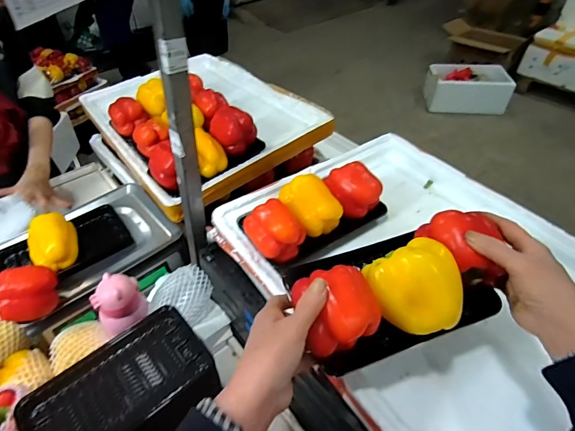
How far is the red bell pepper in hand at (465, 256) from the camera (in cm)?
44.7
